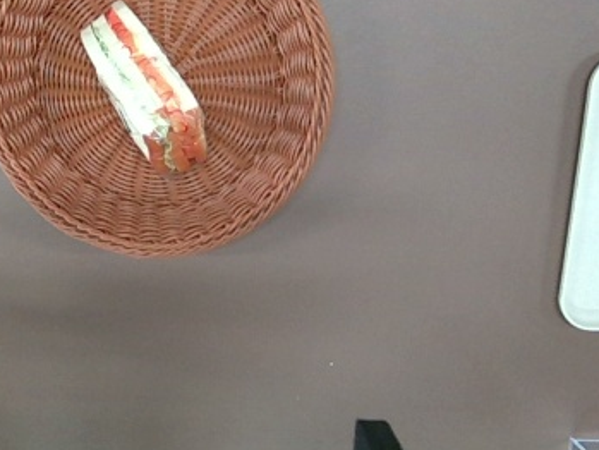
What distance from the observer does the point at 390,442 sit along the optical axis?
0.138 m

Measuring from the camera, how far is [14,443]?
0.663 meters

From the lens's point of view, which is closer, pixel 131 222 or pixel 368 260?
pixel 131 222

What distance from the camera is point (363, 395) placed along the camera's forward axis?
0.690 meters

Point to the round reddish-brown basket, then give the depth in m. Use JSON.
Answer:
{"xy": [36, 138], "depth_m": 0.561}

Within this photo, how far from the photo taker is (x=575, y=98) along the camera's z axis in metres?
0.634

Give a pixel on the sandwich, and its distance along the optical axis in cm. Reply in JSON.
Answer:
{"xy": [146, 109], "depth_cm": 46.9}

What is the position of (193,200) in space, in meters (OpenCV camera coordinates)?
(-0.098, -0.023, 0.602)

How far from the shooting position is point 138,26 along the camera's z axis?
518mm

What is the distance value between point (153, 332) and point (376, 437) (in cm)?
53.9

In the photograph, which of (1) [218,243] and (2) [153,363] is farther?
(2) [153,363]

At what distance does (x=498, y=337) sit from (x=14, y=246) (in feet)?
1.581

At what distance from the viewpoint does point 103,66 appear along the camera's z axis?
1.667 feet

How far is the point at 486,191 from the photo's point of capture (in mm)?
648

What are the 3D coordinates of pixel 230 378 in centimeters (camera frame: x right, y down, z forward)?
(-7.0, 15.5, 67.0)

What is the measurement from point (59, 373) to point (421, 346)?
364mm

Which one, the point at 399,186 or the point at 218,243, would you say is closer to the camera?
the point at 218,243

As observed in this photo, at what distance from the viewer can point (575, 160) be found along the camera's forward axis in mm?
649

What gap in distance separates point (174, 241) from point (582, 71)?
1.293 ft
